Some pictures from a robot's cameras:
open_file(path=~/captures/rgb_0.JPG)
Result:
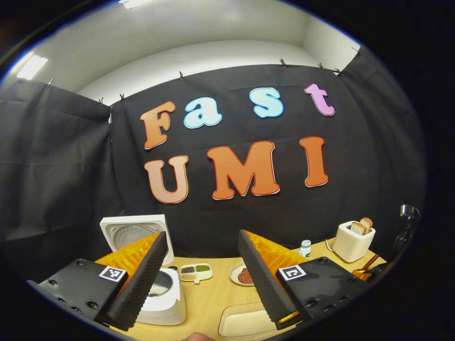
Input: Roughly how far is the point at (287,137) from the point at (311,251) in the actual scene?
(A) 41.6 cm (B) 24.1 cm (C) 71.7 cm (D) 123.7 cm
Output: C
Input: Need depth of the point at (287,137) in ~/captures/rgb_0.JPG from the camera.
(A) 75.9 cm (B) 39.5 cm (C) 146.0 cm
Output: A
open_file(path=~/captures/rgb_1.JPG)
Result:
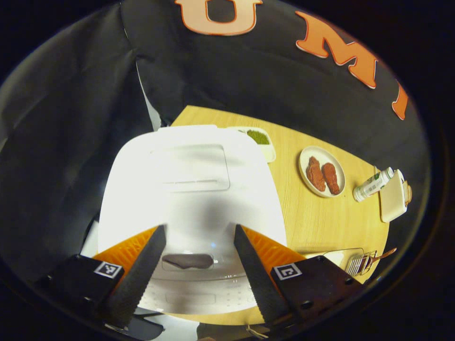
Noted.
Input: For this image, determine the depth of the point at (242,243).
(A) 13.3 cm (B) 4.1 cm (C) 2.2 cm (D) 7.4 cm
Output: A
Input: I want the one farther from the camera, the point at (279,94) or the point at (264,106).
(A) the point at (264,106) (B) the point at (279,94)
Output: A
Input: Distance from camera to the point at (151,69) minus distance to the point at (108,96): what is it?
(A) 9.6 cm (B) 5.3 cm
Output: A
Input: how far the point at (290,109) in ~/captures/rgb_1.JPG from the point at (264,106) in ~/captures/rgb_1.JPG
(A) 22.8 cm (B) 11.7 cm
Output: B
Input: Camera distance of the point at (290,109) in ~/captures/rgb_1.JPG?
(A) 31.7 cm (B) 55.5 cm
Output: B
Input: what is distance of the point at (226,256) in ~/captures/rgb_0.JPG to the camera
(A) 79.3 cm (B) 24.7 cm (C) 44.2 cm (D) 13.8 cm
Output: A
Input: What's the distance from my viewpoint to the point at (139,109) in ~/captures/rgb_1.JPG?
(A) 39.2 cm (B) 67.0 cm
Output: B
